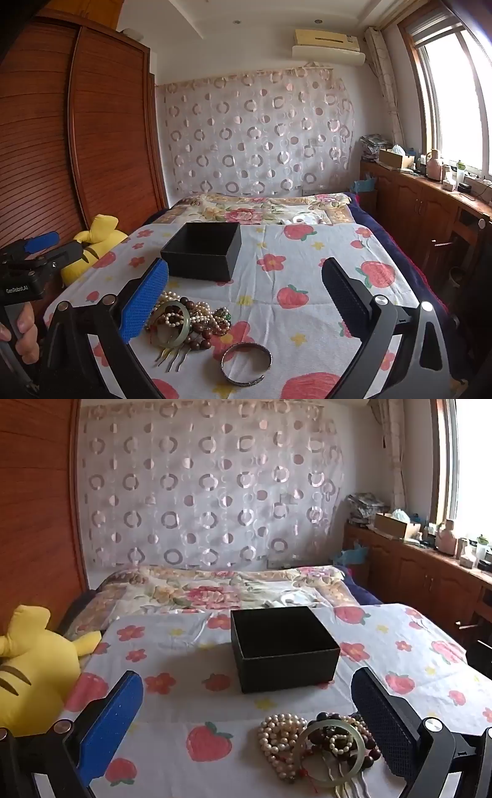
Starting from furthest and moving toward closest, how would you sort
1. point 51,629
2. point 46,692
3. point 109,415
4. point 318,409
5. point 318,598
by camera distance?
point 318,409 → point 109,415 → point 318,598 → point 51,629 → point 46,692

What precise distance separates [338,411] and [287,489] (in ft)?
3.16

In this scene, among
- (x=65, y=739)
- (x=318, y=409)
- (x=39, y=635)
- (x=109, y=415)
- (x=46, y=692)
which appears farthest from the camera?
(x=318, y=409)

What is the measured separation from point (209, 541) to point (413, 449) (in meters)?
2.02

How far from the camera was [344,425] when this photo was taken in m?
1.87

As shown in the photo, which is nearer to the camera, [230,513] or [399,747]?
[399,747]

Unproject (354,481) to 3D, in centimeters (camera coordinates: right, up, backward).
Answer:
(101.8, 110.7, -210.0)

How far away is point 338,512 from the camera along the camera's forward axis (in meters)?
2.20

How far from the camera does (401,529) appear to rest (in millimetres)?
1594

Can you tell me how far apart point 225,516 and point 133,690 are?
211.6 centimetres

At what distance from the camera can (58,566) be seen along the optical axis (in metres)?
0.92

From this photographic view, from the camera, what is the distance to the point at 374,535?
6.106ft

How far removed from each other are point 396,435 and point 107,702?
2512 millimetres

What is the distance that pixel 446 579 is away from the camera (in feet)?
3.87

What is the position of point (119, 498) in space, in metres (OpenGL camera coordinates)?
(-1.055, 0.828, -1.852)

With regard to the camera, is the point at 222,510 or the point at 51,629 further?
the point at 222,510

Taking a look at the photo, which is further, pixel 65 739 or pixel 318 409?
pixel 318 409

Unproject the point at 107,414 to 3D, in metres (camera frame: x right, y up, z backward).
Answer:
(-1.162, 1.551, -1.512)

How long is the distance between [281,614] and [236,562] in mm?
1888

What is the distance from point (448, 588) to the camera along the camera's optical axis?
1.17 meters

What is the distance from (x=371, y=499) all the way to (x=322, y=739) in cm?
241.4

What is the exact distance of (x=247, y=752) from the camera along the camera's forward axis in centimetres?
23.2

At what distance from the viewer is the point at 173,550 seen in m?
2.12
